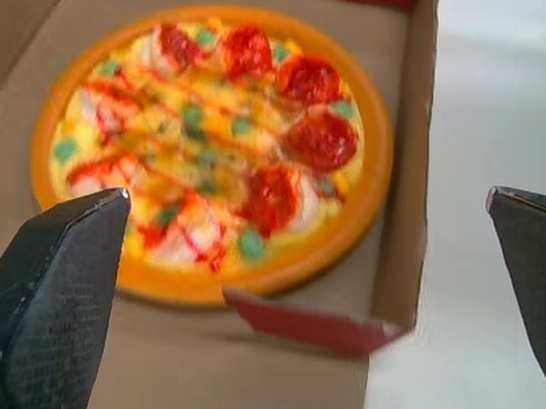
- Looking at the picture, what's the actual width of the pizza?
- About 0.146 metres
